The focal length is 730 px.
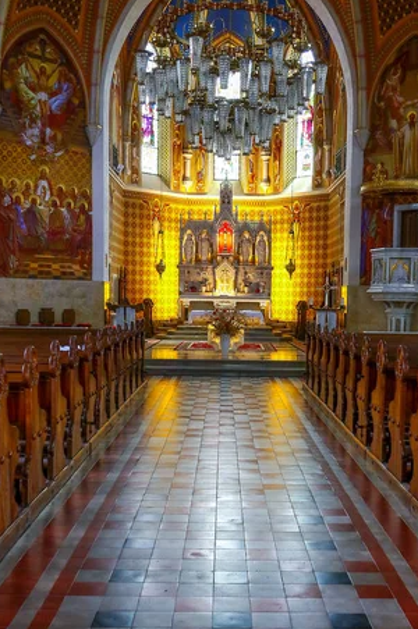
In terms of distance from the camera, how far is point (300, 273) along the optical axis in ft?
85.4

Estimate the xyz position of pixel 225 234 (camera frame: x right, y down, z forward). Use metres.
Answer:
(0.56, -2.79, 25.74)

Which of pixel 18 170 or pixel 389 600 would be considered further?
pixel 18 170

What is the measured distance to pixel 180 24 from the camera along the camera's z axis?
89.6 ft

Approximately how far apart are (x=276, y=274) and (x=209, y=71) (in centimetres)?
1279

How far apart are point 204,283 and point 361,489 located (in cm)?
1979

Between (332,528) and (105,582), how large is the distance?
1829 mm

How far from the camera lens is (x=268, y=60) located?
1428cm

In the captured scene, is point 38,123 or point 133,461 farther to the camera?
point 38,123

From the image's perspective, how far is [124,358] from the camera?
11.0m

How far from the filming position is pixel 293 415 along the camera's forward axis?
10163mm

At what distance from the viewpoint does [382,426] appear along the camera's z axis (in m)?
6.79

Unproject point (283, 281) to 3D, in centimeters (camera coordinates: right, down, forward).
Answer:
(269, -118, 2640)

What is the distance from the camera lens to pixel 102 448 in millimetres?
7885

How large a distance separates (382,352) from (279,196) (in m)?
20.1

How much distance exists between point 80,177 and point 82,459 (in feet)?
44.6

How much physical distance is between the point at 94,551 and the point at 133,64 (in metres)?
22.8

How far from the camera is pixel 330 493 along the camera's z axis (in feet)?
20.3

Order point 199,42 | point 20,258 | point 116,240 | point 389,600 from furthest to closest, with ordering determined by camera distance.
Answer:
1. point 116,240
2. point 20,258
3. point 199,42
4. point 389,600

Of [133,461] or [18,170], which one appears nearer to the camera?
[133,461]

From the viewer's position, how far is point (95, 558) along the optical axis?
459cm

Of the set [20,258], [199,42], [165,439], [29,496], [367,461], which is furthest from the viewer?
[20,258]

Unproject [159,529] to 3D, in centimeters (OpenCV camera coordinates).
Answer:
(-36, 155, 520)
